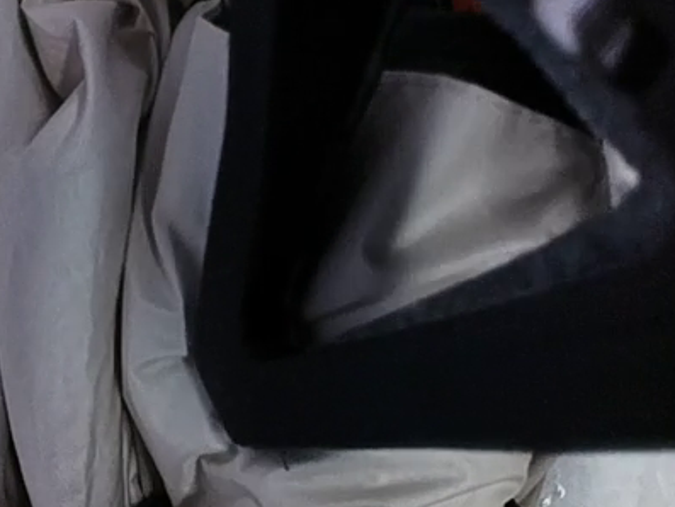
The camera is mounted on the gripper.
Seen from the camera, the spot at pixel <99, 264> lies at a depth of 8 cm.
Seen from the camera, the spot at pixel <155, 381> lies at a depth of 8 cm.
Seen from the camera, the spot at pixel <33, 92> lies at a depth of 10 cm.
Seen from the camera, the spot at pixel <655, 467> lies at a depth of 12 cm.
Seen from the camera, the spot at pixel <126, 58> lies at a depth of 9 cm.
